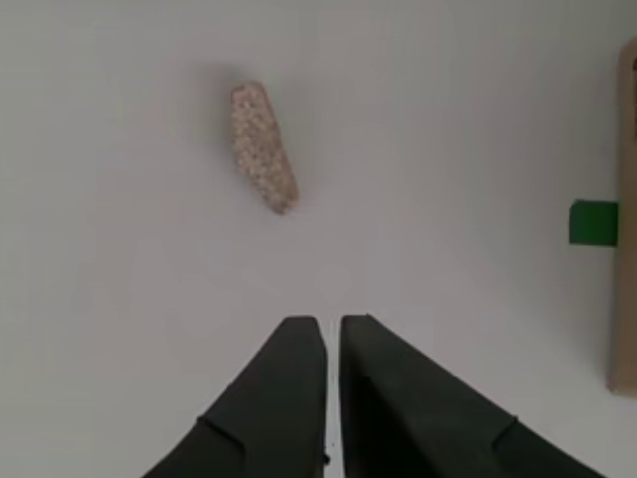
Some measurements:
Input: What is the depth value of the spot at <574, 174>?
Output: 473 mm
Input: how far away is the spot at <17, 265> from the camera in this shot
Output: 432 mm
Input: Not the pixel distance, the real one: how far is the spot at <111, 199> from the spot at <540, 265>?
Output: 236 mm
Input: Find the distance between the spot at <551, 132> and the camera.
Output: 474 mm
